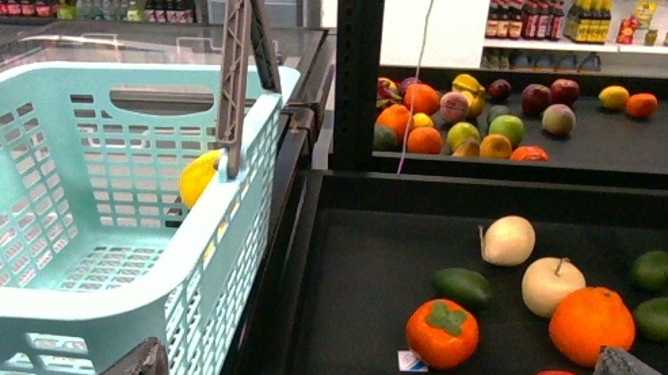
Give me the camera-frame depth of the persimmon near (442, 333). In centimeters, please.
That's 63.4 centimeters.
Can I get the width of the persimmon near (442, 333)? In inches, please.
About 3.3 inches across.
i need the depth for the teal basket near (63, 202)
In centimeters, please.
56.1 centimeters from the camera.
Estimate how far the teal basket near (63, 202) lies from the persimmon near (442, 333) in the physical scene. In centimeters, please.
Roughly 44.2 centimeters.
